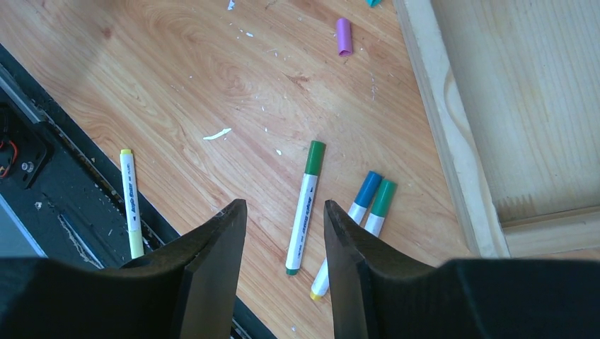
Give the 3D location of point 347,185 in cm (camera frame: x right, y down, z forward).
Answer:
(4.4, 1.6, 26.8)

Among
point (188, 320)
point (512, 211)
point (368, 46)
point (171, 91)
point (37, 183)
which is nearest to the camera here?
point (188, 320)

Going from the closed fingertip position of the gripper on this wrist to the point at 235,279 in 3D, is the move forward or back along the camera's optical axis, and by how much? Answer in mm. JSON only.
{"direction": "back", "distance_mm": 24}

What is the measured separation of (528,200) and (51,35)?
0.566 m

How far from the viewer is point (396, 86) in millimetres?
259

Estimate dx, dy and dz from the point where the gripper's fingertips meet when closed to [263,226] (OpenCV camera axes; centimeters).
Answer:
(-2.6, 3.7, 14.2)

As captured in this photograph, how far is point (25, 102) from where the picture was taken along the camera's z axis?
0.415 m

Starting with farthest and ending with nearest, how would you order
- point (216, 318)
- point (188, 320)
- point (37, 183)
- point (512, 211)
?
point (37, 183) → point (512, 211) → point (216, 318) → point (188, 320)

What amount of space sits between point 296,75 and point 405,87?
0.100 m

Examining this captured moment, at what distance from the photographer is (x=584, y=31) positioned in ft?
0.708

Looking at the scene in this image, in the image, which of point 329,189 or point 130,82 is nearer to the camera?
point 329,189

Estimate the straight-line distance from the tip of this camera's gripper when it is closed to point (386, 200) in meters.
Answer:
0.126

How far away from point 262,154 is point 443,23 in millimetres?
192

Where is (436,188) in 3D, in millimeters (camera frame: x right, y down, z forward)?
(113, 17, 245)

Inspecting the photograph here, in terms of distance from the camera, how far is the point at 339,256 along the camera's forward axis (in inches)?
3.88

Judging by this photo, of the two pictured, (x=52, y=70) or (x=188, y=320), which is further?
(x=52, y=70)

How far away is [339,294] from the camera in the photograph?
0.320ft

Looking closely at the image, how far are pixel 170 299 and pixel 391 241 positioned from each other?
0.222m

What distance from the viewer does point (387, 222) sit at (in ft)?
0.841

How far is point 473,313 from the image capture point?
0.031 meters

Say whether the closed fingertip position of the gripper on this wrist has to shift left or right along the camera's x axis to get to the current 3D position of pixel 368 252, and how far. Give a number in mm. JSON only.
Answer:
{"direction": "right", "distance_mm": 25}

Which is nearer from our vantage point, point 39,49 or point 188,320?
point 188,320

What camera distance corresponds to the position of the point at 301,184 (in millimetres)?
273

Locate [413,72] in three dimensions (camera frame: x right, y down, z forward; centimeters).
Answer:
(9.8, -8.0, 25.5)

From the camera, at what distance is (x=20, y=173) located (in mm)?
394

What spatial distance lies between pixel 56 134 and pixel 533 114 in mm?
518

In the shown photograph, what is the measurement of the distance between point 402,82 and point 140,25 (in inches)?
12.02
